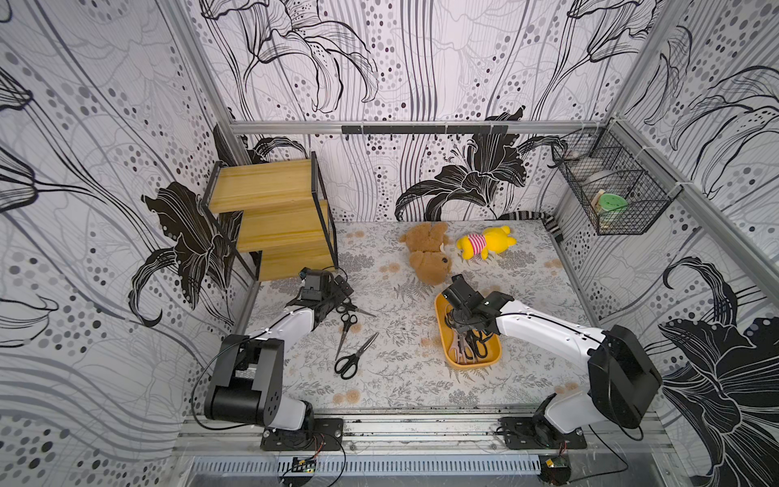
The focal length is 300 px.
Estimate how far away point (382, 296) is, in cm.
101.9
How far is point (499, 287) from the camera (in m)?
1.040
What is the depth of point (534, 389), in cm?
82.1
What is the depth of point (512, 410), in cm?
80.6
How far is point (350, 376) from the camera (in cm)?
84.8
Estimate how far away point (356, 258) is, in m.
1.126
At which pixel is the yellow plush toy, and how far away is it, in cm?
(469, 246), 107.3 cm
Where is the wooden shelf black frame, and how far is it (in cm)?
(286, 230), 98.8 cm
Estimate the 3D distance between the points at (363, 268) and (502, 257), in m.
0.528
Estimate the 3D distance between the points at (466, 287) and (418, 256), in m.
0.334
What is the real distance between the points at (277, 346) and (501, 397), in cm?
63.2
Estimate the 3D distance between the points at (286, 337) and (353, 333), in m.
0.413
